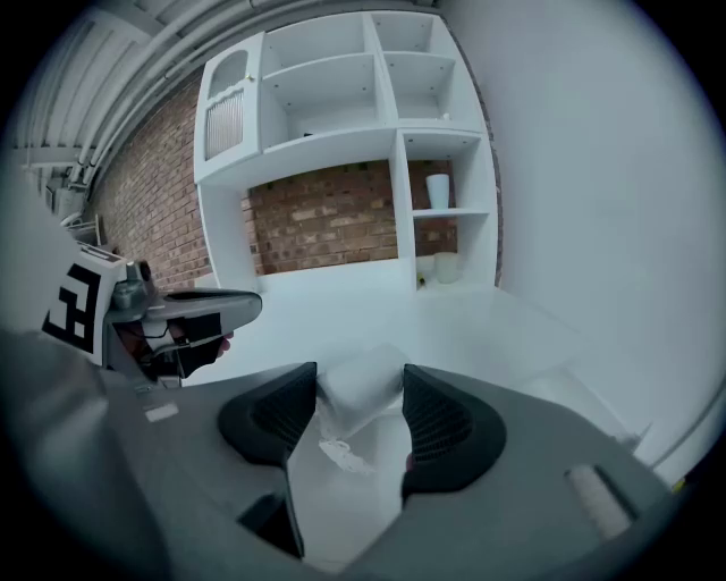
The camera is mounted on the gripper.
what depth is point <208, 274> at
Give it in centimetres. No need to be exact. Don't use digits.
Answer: eighty-three centimetres
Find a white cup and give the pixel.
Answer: <439, 190>
